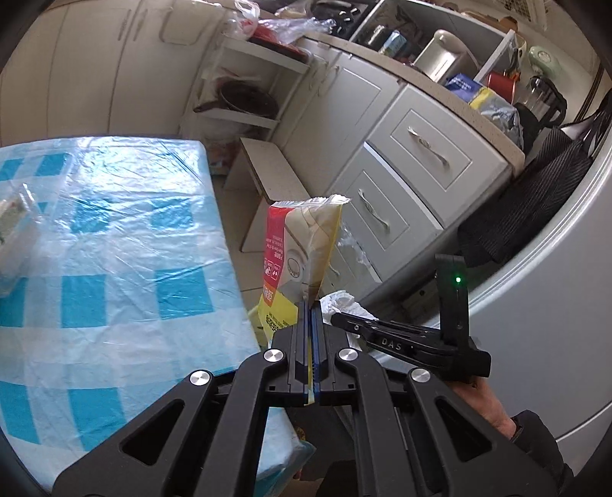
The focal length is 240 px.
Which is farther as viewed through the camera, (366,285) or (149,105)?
(149,105)

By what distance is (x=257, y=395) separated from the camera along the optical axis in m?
0.059

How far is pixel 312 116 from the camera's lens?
0.760 metres

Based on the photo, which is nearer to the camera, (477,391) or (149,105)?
(477,391)

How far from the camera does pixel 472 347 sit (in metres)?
0.148

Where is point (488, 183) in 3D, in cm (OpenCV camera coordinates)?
(38.7, -13.7, 37.1)

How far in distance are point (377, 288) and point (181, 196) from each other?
539 mm

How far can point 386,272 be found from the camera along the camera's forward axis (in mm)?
592

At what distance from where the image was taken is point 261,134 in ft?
3.133

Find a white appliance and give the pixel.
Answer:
(566,306)

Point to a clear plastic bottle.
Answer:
[15,237]

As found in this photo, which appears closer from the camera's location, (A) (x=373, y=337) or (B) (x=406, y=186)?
(A) (x=373, y=337)

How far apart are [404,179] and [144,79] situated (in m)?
1.050

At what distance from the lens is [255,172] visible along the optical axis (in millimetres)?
723

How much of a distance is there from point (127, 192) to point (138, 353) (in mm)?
208

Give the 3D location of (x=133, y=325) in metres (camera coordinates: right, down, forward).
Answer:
(-0.154, 0.070, 0.163)

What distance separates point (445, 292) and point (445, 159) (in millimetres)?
405

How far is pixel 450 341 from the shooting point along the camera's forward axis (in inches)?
6.27

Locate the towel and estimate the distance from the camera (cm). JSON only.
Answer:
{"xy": [344, 302], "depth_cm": 31.1}

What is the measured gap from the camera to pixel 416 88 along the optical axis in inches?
17.91
